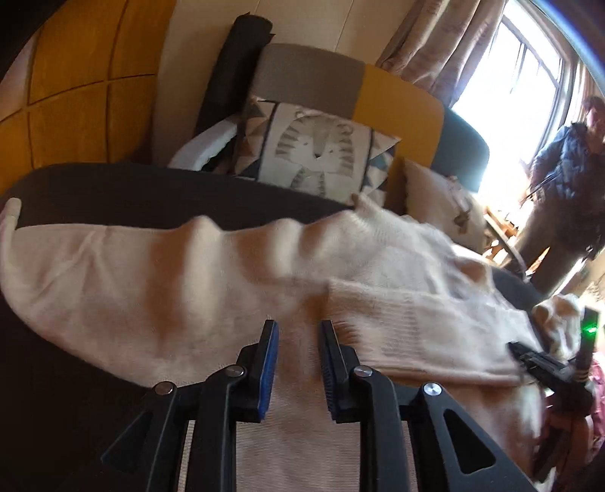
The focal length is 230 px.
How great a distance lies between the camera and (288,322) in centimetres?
17.7

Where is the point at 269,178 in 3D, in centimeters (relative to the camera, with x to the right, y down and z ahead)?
(-8.8, -26.9, 68.1)

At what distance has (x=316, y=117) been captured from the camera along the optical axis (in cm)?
63.7

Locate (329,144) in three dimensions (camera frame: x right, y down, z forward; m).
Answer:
(0.100, -0.378, 0.654)

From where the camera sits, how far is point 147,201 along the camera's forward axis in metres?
0.254

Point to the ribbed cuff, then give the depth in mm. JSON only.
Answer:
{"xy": [397, 325], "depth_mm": 189}

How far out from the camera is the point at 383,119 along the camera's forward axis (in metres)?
0.693

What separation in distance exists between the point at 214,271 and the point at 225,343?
66 mm

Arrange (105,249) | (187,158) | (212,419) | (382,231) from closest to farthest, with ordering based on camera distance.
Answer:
1. (212,419)
2. (105,249)
3. (382,231)
4. (187,158)

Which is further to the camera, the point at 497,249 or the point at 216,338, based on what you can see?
the point at 497,249

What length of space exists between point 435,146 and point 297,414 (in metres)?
1.012

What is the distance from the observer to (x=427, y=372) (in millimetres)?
158

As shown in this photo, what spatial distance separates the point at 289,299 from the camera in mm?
192

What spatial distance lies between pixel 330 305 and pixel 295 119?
658 millimetres

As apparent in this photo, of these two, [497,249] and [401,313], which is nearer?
[401,313]

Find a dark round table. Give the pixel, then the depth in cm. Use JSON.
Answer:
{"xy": [113, 189], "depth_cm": 25.7}

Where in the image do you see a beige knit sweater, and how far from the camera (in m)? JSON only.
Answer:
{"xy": [170, 273], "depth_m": 0.174}

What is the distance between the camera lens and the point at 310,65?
23.77 inches

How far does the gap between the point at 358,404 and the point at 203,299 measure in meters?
0.139

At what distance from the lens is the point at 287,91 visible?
650 millimetres

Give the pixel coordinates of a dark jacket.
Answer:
(567,181)
